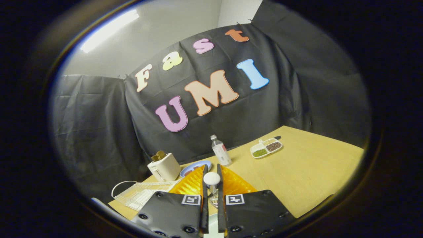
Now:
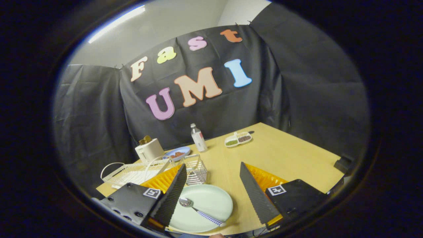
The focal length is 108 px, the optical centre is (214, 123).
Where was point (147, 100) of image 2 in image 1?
[157, 111]
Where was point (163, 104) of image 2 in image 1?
[174, 114]
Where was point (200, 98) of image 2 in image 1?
[215, 104]
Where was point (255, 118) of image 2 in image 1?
[278, 122]
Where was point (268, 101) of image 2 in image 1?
[288, 102]
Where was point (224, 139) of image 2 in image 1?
[249, 149]
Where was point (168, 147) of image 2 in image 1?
[184, 161]
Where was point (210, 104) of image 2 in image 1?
[227, 111]
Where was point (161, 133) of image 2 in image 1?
[176, 146]
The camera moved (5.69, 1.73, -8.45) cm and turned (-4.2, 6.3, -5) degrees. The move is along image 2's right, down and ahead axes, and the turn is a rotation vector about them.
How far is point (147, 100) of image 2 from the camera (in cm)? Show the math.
In image 1: (157, 111)
Lens distortion: too large to triangulate
Depth ≈ 96.7 cm
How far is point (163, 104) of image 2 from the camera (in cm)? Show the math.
In image 1: (174, 114)
Lens distortion: too large to triangulate
Depth ≈ 96.7 cm
